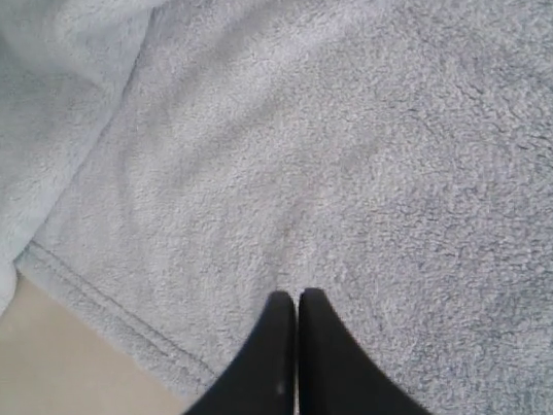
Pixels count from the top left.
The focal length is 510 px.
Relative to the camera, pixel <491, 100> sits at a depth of 16.1 cm.
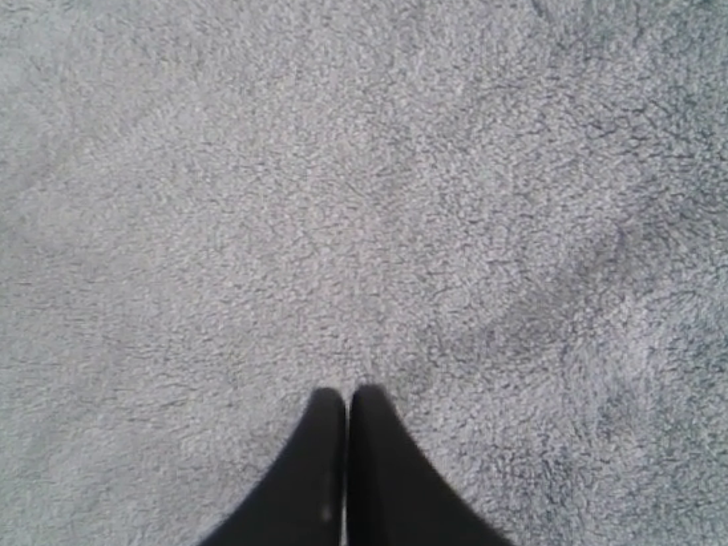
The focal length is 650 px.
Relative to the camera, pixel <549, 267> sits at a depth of 16.6 cm.
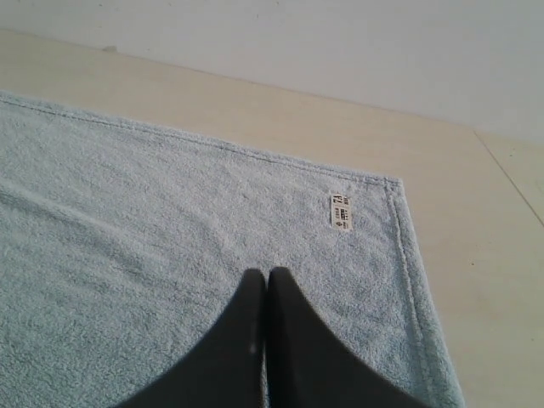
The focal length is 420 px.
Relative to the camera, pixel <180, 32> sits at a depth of 62.0 cm.
